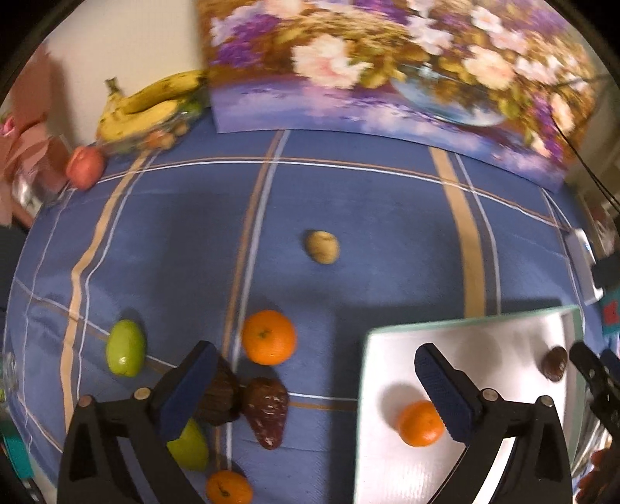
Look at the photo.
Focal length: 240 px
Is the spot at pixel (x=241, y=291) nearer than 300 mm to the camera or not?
Yes.
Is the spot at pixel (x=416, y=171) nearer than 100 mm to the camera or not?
No.
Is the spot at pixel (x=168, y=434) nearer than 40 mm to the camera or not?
No.
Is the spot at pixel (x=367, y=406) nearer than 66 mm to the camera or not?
No.
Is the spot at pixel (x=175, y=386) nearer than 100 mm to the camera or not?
Yes.
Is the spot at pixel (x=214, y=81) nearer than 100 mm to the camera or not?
No.
